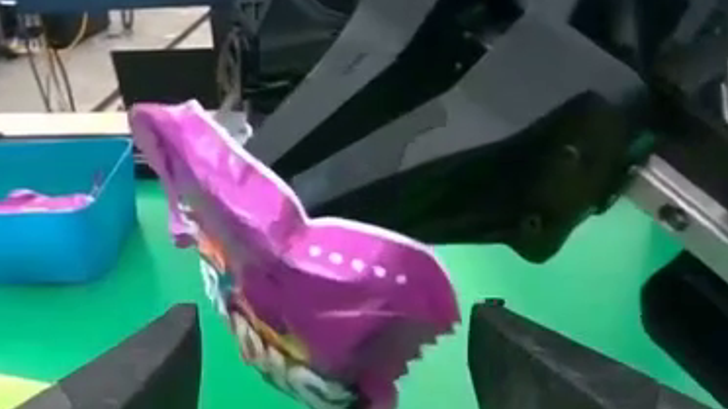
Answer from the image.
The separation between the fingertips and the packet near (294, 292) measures 0.8 inches.
